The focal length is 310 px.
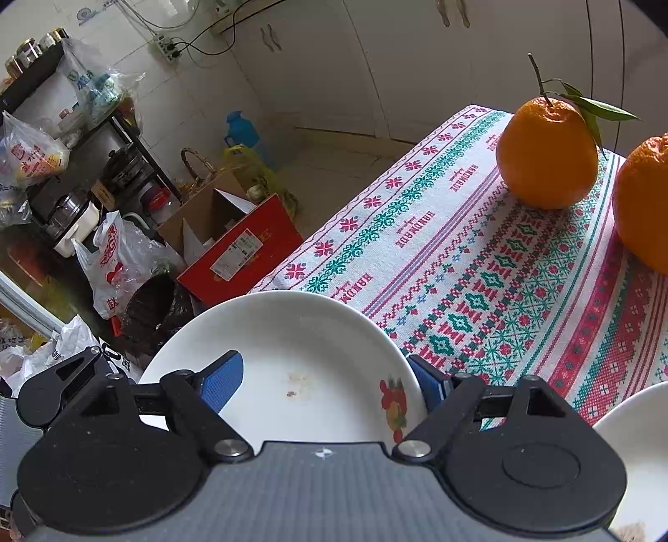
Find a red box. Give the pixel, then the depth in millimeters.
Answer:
(242, 250), 728 millimeters

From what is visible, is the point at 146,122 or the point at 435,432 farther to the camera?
the point at 146,122

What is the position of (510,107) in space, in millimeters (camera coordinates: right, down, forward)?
(534, -512, 662)

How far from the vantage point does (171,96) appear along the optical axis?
1.203 meters

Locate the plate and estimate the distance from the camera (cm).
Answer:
[301,363], 16.0 cm

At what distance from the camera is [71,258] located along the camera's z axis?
95.4 centimetres

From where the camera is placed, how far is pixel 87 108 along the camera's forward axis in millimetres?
726

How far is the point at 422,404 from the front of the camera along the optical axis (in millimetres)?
106

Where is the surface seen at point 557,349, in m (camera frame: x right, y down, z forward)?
(0.129, 0.035, 0.133)

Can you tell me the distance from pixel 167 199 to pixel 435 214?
4.227 feet

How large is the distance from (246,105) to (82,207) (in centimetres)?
103.0

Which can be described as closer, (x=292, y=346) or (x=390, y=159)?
(x=292, y=346)

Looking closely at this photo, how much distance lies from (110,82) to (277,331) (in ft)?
3.661

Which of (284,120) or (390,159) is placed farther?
(284,120)

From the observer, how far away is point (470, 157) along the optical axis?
0.240 meters

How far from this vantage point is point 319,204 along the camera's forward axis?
1.225 m

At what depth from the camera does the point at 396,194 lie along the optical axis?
0.243 m

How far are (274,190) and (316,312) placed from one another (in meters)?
1.056

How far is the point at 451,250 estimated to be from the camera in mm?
195
